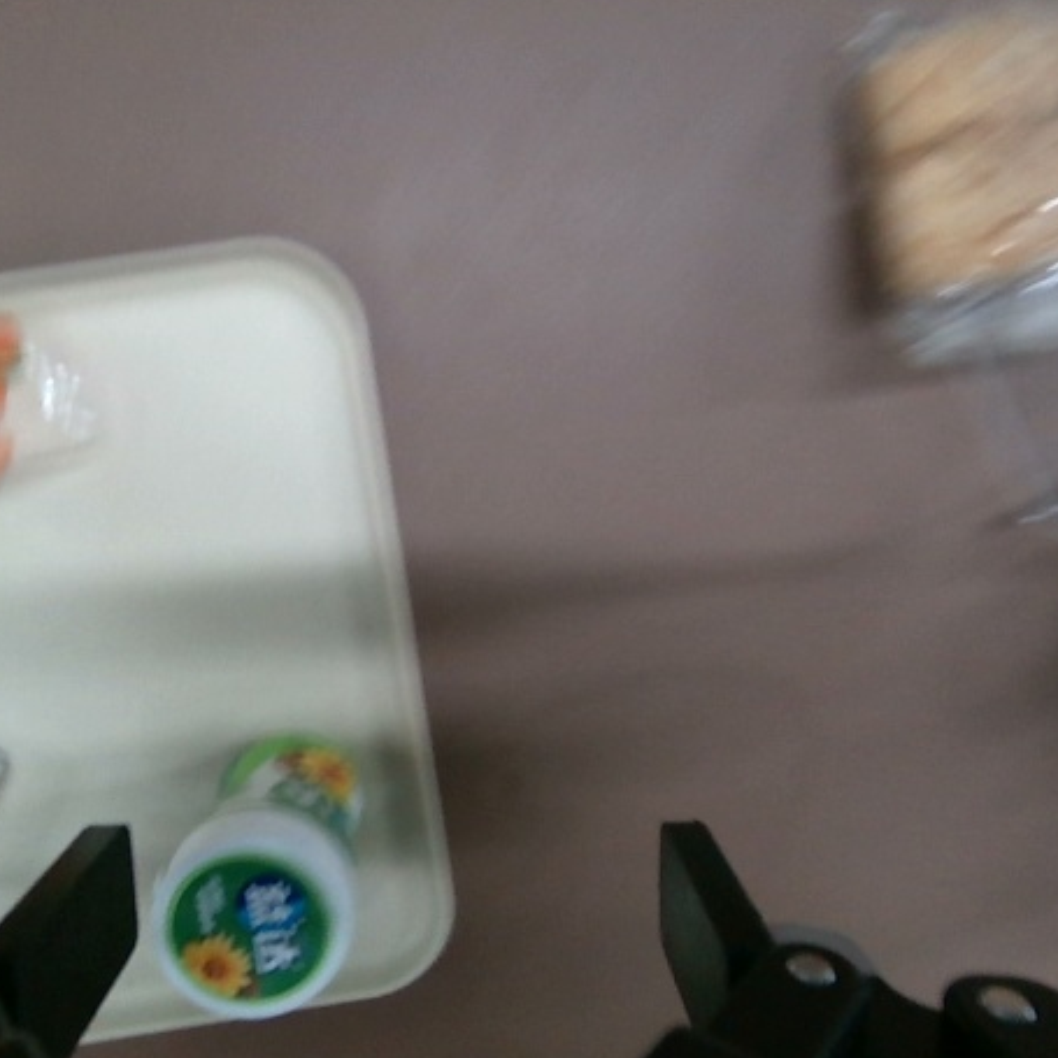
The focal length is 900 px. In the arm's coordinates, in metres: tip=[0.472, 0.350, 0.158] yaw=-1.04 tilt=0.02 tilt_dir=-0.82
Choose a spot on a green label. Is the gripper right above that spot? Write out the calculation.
Green label: at (259, 908)
Going straight down, the gripper lands at: (425, 615)
Error right in the picture ~ -0.039 m
Error up in the picture ~ -0.047 m
Picture right, in the arm's axes = (cos(yaw), sin(yaw)) = (cos(-1.04), sin(-1.04)) = (0.506, -0.862)
Picture up, in the arm's axes = (-sin(yaw), cos(yaw)) = (0.862, 0.506)
Move = error right * picture right + error up * picture up = -0.039 * (0.506, -0.862) + (-0.047) * (0.862, 0.506) = (-0.060, 0.010) m
Goal = tip + move = (0.472, 0.350) + (-0.060, 0.010) = (0.412, 0.360) m
Length of the move = sqrt((-0.060)**2 + 0.010**2) = 0.061 m
Lined up (within 0.02 m)? 0.061 >= 0.02, so no
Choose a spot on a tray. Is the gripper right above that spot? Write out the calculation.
Tray: at (173, 570)
Going straight down, the gripper lands at: (425, 615)
Error right in the picture ~ -0.087 m
Error up in the picture ~ 0.019 m
Picture right, in the arm's axes = (cos(yaw), sin(yaw)) = (cos(-1.04), sin(-1.04)) = (0.506, -0.862)
Picture up, in the arm's axes = (-sin(yaw), cos(yaw)) = (0.862, 0.506)
Move = error right * picture right + error up * picture up = -0.087 * (0.506, -0.862) + 0.019 * (0.862, 0.506) = (-0.028, 0.085) m
Goal = tip + move = (0.472, 0.350) + (-0.028, 0.085) = (0.444, 0.435) m
Length of the move = sqrt((-0.028)**2 + 0.085**2) = 0.089 m
Lined up (within 0.02 m)? 0.089 >= 0.02, so no
